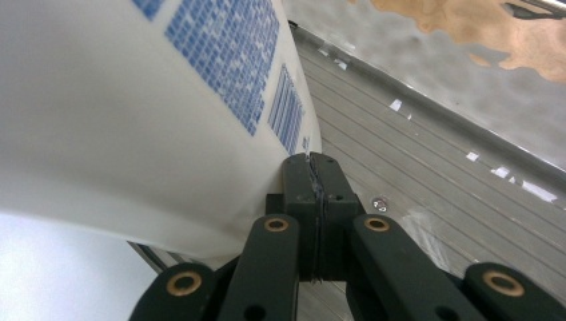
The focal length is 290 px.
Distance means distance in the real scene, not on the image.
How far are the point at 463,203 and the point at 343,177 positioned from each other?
96 millimetres

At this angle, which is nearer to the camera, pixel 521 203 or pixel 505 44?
pixel 505 44

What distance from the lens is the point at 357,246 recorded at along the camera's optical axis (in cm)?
6.8

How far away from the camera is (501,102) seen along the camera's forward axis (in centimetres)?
14.6

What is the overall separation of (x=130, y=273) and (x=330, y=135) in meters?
0.14

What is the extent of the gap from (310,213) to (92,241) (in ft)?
0.49

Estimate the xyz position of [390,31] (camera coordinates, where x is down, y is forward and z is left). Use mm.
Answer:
(-70, 158, -59)

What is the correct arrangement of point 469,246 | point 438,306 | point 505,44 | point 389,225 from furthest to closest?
point 469,246, point 505,44, point 389,225, point 438,306

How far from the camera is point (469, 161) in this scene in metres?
0.16

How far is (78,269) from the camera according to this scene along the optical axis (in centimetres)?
16.2

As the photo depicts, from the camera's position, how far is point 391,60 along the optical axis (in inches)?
6.81

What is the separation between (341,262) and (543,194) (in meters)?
0.14

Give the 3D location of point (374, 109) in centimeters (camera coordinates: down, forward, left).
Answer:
(-3.1, 17.6, -5.6)

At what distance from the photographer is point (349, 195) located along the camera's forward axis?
8.3cm

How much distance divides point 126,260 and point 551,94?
0.23 metres

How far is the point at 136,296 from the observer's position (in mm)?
154

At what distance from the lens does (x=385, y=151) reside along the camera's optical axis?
6.54 inches

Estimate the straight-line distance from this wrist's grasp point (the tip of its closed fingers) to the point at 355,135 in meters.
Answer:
0.07

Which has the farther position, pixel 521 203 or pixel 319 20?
pixel 319 20

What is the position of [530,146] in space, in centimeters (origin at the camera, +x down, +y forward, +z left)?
(-0.7, 15.3, -13.2)

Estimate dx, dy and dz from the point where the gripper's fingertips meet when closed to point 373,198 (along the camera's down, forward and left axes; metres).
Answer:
(0.014, 0.045, -0.040)

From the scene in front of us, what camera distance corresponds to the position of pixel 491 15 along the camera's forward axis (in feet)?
0.39

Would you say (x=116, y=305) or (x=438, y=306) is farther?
(x=116, y=305)

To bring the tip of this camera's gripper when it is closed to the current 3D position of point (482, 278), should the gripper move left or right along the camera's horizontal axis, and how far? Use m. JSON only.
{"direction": "right", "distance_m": 0.030}

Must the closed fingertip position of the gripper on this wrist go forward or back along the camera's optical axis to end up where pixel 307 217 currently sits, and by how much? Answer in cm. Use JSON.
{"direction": "back", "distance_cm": 3.2}

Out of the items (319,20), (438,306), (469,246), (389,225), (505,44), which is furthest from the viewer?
(319,20)

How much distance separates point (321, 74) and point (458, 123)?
87 mm
